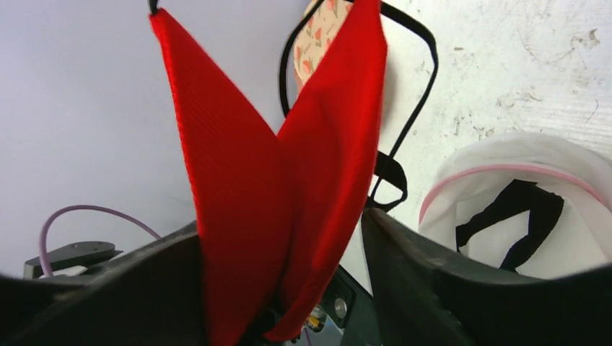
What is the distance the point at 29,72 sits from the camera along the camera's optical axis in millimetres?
526

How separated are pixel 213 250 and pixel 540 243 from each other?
0.740 ft

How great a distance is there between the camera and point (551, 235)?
21.8 centimetres

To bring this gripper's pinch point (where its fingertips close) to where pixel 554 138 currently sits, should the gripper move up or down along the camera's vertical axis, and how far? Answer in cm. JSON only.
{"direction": "up", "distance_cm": 4.9}

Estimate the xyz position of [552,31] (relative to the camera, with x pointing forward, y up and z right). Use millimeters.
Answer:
(284, 130, 228)

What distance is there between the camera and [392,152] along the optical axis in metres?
0.439

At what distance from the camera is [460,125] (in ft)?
1.168

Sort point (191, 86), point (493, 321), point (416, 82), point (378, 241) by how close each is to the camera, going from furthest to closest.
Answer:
point (416, 82) > point (378, 241) > point (191, 86) > point (493, 321)

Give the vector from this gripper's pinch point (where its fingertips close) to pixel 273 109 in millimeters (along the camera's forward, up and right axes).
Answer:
(593, 166, -67)

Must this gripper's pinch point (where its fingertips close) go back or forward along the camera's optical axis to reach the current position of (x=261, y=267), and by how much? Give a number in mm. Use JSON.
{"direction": "back", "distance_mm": 38}

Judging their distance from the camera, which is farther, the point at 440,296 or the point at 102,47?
the point at 102,47

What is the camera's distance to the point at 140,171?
65.0 cm

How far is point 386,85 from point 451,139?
0.145 meters

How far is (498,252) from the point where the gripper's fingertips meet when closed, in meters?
0.200

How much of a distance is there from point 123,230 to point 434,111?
0.649 metres

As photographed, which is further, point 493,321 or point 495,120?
point 495,120

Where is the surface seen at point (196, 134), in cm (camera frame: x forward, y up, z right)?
(9.6, 1.2, -3.3)

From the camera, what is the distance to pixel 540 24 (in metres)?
0.293

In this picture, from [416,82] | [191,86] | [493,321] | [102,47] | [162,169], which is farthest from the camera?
[162,169]

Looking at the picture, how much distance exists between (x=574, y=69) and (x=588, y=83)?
0.70 inches

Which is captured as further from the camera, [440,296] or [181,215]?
[181,215]

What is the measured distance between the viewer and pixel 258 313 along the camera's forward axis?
11.9cm

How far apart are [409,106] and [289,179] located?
0.348 meters

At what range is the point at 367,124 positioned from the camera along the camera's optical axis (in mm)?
96

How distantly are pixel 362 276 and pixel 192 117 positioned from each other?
17.12 inches

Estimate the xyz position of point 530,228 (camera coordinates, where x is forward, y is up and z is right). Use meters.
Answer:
(0.223, -0.040, 0.163)

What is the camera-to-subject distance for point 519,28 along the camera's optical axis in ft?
1.013
